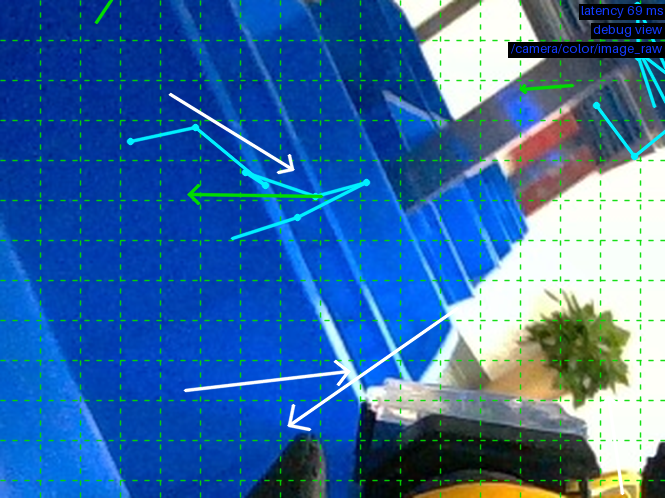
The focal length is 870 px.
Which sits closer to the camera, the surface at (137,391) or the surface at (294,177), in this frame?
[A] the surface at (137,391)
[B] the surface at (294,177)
A
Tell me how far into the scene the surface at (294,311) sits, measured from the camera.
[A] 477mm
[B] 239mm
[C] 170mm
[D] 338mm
A
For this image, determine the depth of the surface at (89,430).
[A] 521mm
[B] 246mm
A
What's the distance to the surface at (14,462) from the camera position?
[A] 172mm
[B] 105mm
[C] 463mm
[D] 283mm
C
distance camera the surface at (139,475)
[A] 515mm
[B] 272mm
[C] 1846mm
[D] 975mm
A
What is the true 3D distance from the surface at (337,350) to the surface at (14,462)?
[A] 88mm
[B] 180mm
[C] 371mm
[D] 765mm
B
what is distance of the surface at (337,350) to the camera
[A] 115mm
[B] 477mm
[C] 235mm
B
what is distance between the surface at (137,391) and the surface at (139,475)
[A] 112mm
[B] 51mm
B
